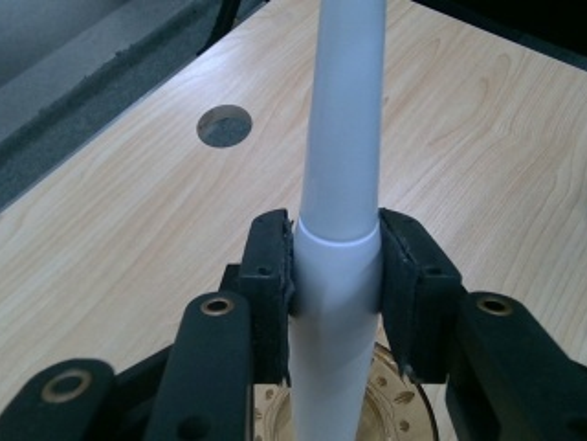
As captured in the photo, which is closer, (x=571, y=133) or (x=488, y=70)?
(x=571, y=133)

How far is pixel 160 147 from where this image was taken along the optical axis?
344mm

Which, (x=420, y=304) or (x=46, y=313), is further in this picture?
(x=46, y=313)

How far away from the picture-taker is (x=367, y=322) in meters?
0.101

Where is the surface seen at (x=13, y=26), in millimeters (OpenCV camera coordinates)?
(-965, -668, 1359)

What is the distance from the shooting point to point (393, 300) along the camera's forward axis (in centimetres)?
8.9

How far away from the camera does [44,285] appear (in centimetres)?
28.9

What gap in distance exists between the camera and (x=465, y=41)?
38.9 cm

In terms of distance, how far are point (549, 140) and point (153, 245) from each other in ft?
1.082

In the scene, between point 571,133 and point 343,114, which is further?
point 571,133

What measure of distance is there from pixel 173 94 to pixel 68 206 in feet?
0.453

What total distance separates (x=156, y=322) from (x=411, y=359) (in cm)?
22.9

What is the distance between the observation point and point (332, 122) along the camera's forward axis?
3.13 inches

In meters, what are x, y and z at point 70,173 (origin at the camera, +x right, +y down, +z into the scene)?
(-0.189, -0.040, 0.335)

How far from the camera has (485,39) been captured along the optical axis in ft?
1.274

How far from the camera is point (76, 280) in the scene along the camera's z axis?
0.950ft

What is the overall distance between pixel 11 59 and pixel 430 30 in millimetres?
1411

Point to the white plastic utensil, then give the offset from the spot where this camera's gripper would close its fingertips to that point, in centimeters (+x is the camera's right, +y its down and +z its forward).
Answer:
(342, 166), offset (0.1, -1.9, -3.1)
